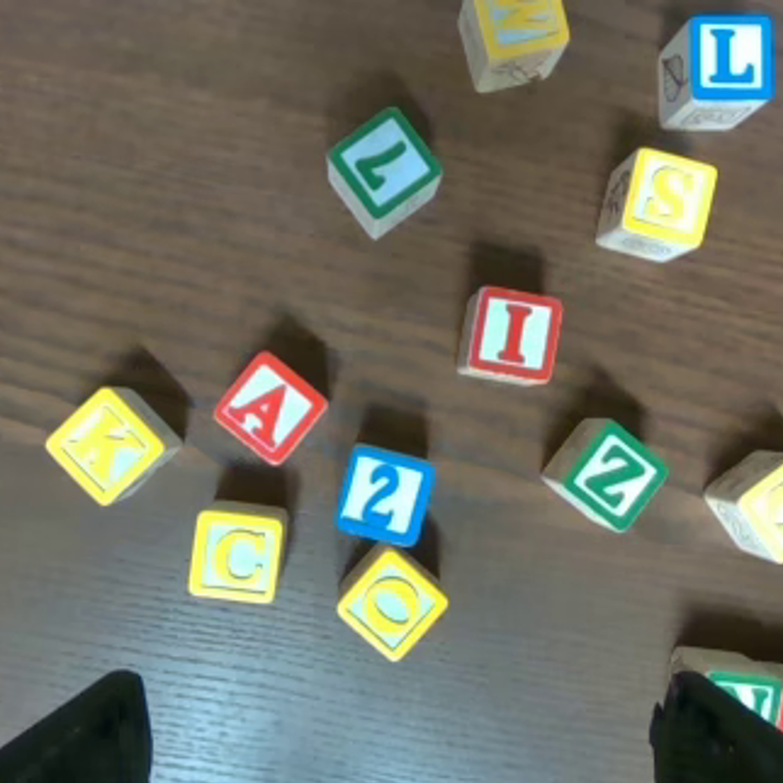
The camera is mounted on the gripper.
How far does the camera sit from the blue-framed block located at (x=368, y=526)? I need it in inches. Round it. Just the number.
11
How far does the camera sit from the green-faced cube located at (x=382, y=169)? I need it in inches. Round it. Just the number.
11
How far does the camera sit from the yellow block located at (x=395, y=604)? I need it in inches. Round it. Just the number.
11
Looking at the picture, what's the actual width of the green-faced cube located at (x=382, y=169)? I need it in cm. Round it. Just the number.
3
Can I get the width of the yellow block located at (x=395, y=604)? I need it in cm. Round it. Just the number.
3
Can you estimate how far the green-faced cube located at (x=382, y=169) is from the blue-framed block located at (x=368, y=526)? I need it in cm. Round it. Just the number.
12
